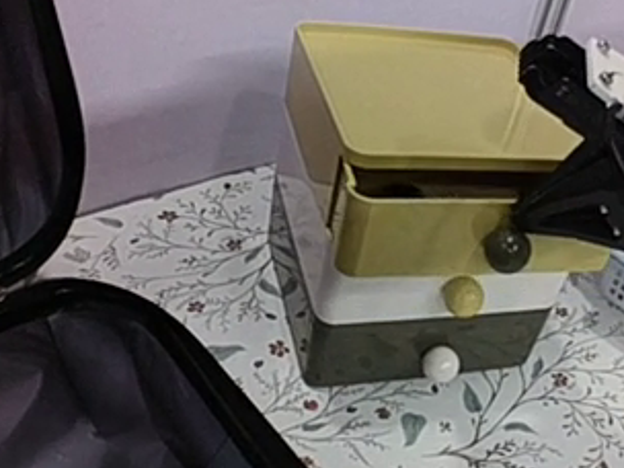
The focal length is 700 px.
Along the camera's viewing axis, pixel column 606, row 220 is 0.357 m out.
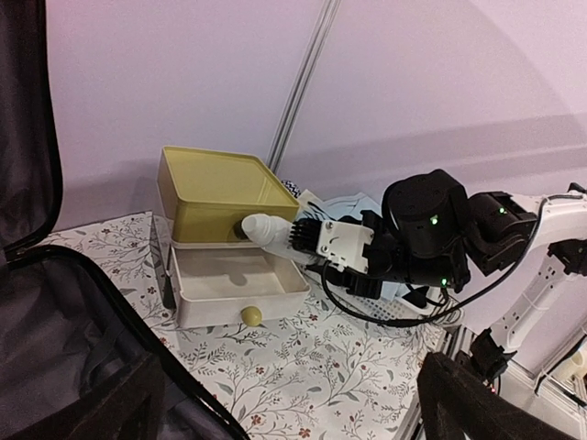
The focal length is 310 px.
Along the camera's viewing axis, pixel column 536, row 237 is 0.278 m out.
